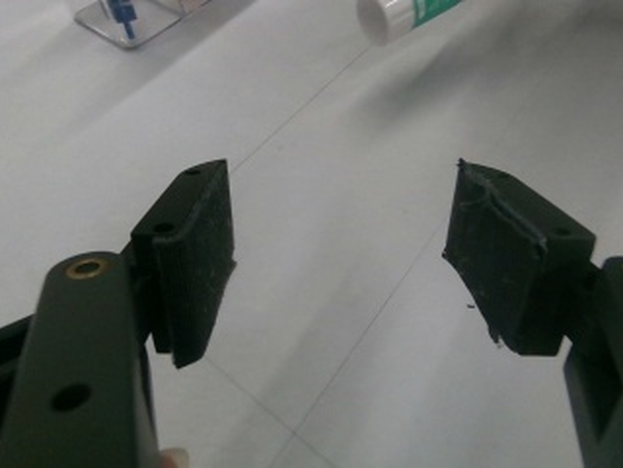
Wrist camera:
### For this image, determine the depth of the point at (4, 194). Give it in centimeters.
approximately 19.3cm

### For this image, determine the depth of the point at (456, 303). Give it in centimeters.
approximately 16.5cm

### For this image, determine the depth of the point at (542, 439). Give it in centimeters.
approximately 14.1cm

